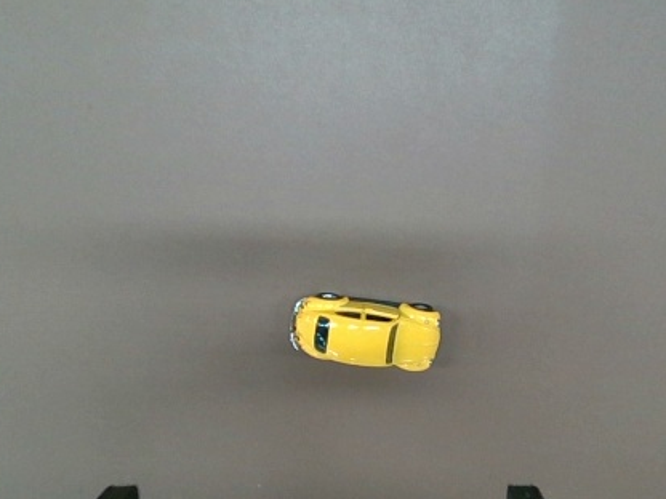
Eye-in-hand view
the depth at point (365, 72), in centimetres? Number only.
43.4
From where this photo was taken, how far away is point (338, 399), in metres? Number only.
0.479
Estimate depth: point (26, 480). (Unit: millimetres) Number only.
496
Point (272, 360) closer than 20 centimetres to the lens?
nope
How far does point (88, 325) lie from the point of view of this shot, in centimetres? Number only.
47.1
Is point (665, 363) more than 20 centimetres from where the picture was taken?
yep
